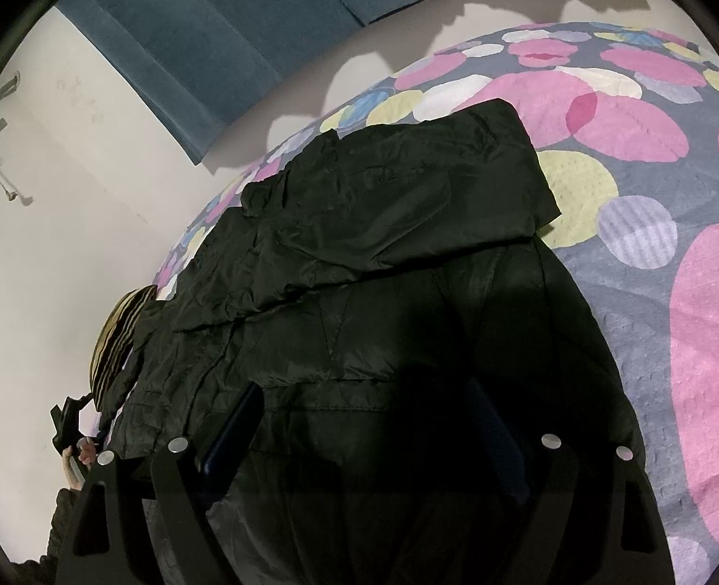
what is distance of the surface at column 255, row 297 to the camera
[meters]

0.205 m.

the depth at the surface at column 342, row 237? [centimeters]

18.7 cm.

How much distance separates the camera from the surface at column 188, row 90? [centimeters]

53.2 cm.

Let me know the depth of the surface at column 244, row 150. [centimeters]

73.6 cm.

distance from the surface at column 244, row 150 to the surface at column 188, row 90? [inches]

10.4 in.

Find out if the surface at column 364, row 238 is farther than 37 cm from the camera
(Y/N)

N.

